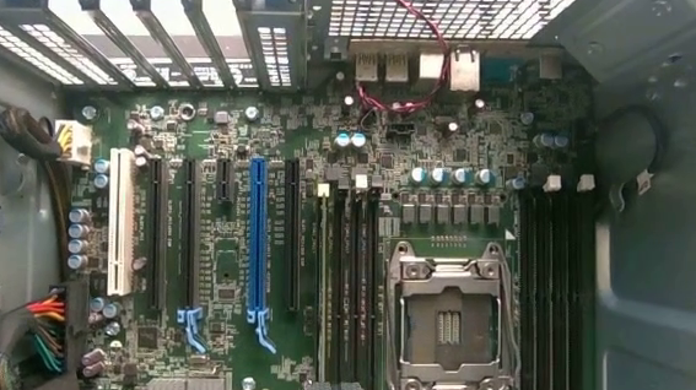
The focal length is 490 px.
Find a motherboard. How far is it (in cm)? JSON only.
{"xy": [275, 245], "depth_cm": 29.5}
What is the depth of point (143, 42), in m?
0.225
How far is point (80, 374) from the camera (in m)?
0.285
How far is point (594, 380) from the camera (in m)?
0.292
